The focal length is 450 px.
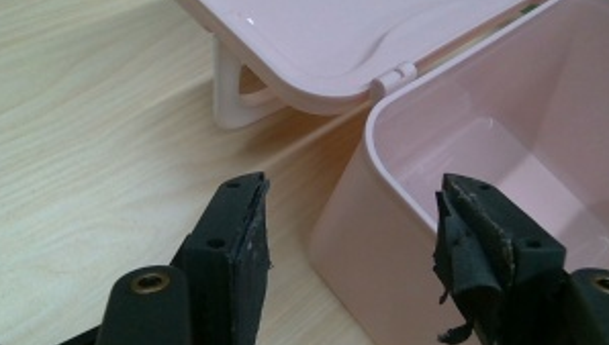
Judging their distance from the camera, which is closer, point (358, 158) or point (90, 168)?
point (358, 158)

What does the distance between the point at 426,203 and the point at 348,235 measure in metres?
0.118

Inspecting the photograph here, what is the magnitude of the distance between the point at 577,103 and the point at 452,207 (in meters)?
0.259

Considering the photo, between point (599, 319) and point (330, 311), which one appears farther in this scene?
point (330, 311)

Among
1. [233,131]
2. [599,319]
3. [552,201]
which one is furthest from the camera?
[552,201]

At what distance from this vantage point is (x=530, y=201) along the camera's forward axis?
1.068 ft

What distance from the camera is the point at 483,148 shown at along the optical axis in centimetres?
34.1

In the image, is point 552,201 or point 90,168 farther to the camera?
point 552,201

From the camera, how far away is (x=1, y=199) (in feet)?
0.825

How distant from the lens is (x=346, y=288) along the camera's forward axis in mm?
241

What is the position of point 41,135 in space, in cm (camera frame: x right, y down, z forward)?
(-16.0, -2.2, 27.5)

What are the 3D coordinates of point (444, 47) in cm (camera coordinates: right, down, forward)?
(7.1, -6.3, 22.5)

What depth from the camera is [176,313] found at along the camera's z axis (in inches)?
2.51

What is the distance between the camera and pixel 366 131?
0.163 meters

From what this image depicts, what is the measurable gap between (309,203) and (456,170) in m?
0.116

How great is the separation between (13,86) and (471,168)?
317mm

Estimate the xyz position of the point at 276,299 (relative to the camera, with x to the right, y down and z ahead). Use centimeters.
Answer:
(-1.6, 7.4, 25.6)

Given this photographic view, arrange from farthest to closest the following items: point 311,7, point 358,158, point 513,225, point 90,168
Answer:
1. point 90,168
2. point 311,7
3. point 358,158
4. point 513,225

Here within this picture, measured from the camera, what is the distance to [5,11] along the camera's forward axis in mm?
314

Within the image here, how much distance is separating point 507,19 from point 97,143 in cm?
25.9

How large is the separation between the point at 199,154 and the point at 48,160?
88 millimetres

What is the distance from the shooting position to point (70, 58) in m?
0.307

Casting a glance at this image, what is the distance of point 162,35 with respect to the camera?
33.3cm
